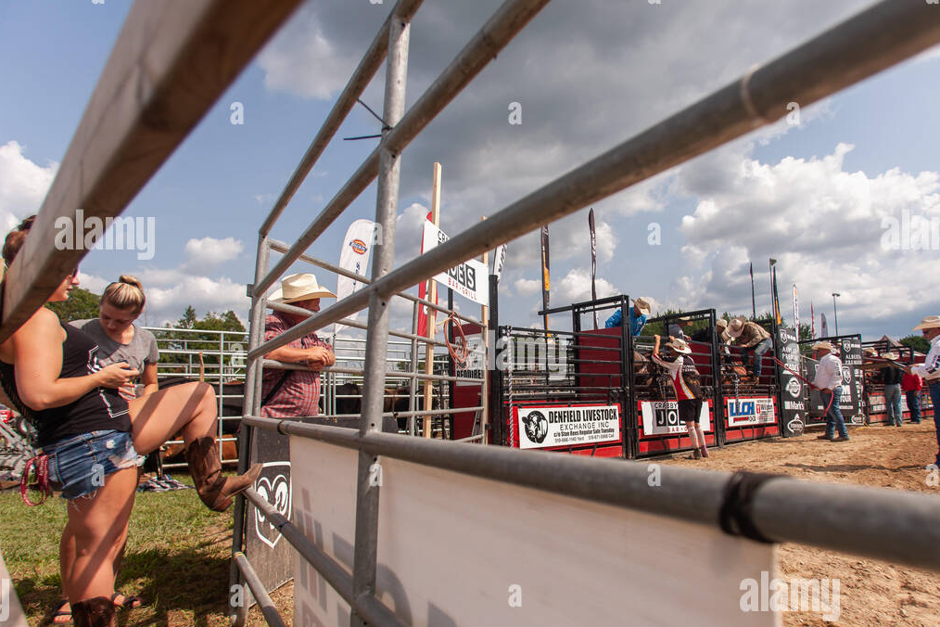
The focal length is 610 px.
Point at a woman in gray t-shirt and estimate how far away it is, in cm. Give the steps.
Position in the image: (113, 352)
Edges: (65, 622), (127, 275)
Size in the image = √((127 − 65)² + (622 − 275)²) = 352 px
Physical size ≈ 148.6 cm
Depth = focal length × physical size ÷ size in the image = 610 × 148.6 ÷ 352 = 257.5 cm
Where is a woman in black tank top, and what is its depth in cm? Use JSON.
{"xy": [102, 456], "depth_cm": 232.8}
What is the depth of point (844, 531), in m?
0.705
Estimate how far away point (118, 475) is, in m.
2.395
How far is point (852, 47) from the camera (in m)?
0.737
